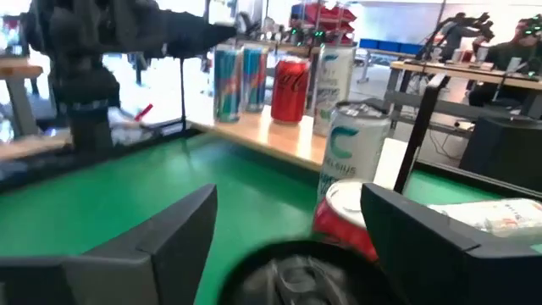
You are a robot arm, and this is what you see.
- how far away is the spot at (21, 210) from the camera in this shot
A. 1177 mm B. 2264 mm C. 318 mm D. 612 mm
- C.
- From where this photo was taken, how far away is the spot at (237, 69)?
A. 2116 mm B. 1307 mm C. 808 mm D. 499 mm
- D.
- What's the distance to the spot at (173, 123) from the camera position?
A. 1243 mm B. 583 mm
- B.
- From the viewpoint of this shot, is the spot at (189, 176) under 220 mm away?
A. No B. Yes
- A.
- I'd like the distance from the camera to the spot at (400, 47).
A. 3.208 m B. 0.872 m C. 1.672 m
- A.
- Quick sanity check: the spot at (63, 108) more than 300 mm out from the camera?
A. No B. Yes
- B.
